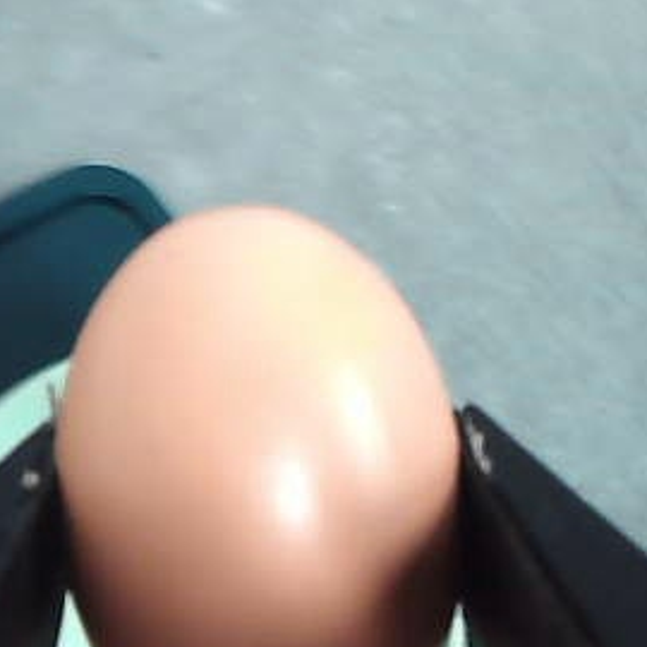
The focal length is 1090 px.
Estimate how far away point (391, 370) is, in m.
0.10
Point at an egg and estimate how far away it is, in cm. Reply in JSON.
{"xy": [259, 451], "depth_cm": 9.7}
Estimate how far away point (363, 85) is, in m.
0.45
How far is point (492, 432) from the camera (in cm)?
11.8
